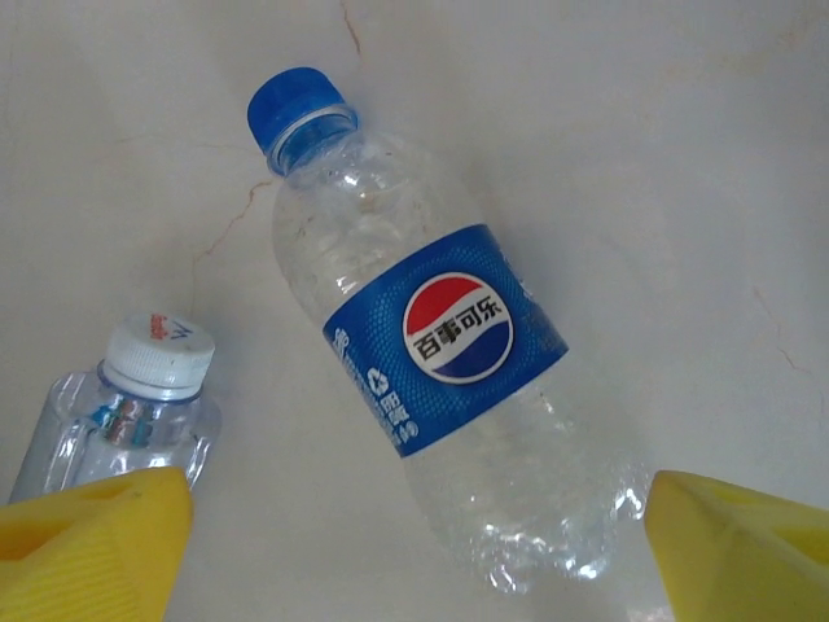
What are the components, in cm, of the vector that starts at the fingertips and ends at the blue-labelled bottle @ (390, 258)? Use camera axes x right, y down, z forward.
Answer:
(-0.7, -4.7, 3.3)
